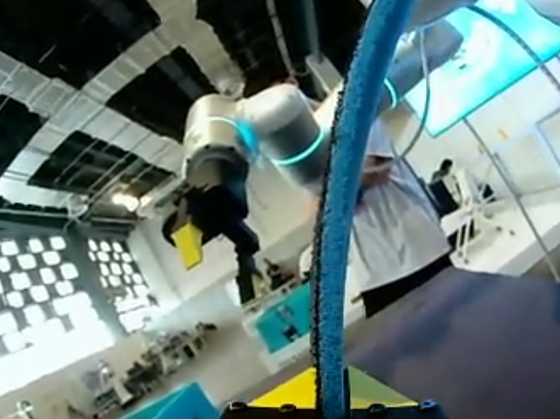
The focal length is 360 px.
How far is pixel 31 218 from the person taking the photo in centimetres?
641.0

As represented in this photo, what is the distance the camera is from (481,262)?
259.2 centimetres

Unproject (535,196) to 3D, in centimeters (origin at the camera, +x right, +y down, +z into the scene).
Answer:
(272.4, -18.1, 314.5)

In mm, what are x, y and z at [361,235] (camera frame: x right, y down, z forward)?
(283, 91, 1227)

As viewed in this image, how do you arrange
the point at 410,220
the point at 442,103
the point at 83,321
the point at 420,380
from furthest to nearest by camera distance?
the point at 83,321
the point at 442,103
the point at 410,220
the point at 420,380

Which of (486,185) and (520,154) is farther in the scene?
(486,185)

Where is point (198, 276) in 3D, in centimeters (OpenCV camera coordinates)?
(-174.8, 138.8, 739.6)

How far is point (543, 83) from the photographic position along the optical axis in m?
2.370

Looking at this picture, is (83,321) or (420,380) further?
(83,321)

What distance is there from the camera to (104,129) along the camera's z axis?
17.382 ft

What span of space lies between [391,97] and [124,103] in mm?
5699

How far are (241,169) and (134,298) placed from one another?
8025 mm

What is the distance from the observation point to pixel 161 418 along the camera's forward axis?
19.74 inches

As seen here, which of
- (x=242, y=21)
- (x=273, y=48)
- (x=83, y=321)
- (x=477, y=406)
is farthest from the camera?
(x=83, y=321)

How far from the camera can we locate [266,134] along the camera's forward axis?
53.5 cm

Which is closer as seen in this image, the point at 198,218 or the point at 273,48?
the point at 198,218

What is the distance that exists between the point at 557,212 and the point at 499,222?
0.944 m

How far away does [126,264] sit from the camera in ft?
25.550

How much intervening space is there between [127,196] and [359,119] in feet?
26.618

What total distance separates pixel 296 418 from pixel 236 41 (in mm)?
5963

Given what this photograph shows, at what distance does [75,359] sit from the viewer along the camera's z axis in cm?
588.1

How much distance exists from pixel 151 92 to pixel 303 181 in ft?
18.780

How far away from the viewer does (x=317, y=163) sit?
1.899ft
